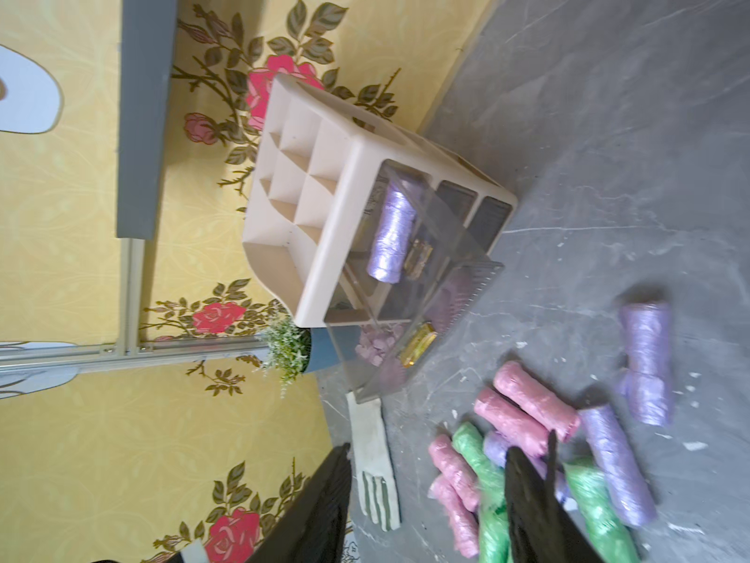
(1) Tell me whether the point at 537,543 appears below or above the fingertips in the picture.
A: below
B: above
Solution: A: below
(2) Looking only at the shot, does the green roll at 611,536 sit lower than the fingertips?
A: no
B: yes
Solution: B: yes
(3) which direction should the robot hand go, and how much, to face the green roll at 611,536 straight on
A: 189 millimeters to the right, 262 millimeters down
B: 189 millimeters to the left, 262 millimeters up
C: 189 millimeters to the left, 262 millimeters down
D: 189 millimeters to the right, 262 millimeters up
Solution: A: 189 millimeters to the right, 262 millimeters down
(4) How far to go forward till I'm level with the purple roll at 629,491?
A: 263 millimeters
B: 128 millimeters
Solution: B: 128 millimeters
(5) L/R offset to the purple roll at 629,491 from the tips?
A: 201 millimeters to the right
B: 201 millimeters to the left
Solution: A: 201 millimeters to the right
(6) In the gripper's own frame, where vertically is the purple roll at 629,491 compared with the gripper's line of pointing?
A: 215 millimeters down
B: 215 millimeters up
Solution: A: 215 millimeters down
